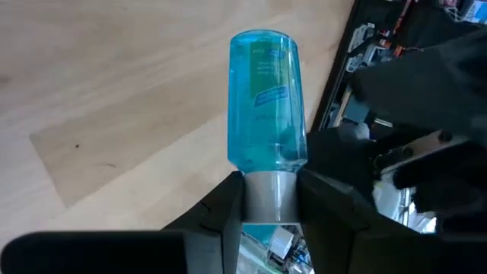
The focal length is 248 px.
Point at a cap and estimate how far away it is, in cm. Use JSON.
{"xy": [270, 199], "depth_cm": 9.2}
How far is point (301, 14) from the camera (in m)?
0.292
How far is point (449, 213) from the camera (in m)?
0.135
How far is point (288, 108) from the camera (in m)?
0.102
